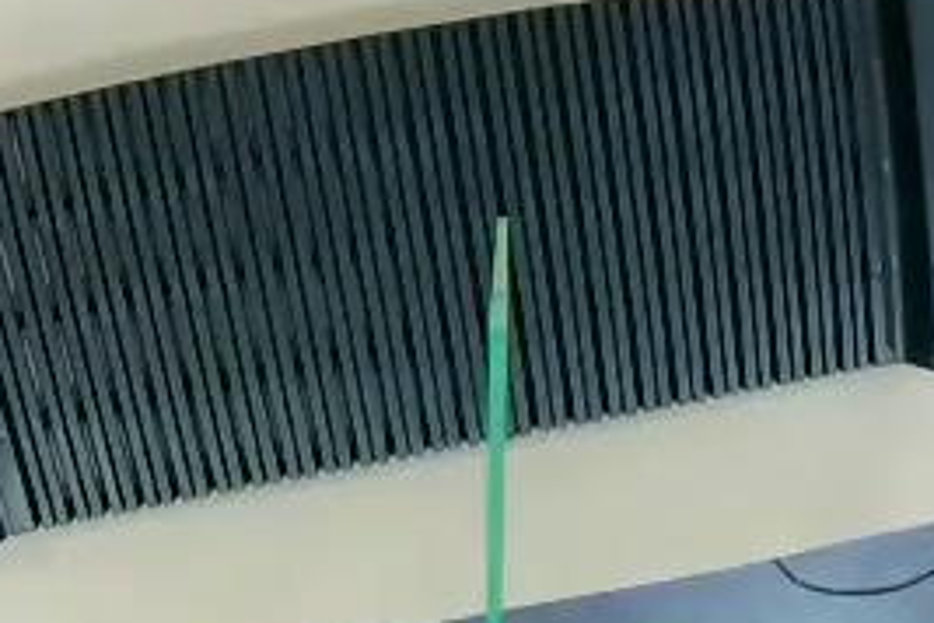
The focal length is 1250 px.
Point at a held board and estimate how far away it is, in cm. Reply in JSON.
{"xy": [435, 271], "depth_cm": 52.0}
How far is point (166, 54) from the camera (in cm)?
49.5
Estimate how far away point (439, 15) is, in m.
0.505
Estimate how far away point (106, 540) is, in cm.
55.6
